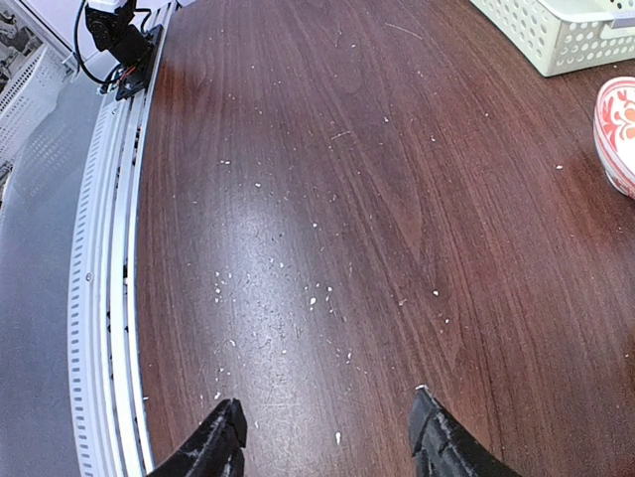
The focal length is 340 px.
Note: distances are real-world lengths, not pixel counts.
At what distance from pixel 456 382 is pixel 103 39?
63.5cm

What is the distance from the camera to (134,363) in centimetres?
27.6

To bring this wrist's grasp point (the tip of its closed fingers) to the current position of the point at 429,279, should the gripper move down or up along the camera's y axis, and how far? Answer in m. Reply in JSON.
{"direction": "up", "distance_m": 0.024}

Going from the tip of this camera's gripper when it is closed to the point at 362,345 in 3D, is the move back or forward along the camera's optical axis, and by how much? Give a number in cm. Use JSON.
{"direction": "forward", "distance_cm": 13.7}

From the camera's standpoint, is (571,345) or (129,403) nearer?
(571,345)

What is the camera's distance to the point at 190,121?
369 mm

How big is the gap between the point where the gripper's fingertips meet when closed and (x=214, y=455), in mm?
37

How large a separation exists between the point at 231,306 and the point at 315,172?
0.442ft

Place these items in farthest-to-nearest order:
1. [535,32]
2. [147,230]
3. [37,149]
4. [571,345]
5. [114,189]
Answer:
1. [37,149]
2. [114,189]
3. [147,230]
4. [535,32]
5. [571,345]

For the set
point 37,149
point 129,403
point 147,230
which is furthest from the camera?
point 37,149

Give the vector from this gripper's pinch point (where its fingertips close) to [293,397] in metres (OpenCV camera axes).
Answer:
(-0.023, 0.064, 0.136)

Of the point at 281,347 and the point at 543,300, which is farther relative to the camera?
the point at 281,347

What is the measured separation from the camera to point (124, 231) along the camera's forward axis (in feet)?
1.114

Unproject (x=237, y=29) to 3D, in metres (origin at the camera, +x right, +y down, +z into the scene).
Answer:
(-0.126, -0.307, 0.424)

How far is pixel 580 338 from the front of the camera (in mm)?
182

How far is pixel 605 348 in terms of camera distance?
17.3 cm

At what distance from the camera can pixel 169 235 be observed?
31.6 centimetres

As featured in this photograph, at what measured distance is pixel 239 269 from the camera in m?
0.278

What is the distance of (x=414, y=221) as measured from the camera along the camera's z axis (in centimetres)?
25.0

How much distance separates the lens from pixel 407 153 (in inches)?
10.72

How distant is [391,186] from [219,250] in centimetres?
15.8

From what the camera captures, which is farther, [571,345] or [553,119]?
[553,119]

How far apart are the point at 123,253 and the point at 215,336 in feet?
0.524

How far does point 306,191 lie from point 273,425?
192 millimetres

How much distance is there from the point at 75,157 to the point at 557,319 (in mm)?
649

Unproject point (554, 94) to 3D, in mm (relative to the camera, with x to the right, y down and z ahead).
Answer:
(222, -136, 250)

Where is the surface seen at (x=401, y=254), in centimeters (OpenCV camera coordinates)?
(5.8, 1.4, 24.4)
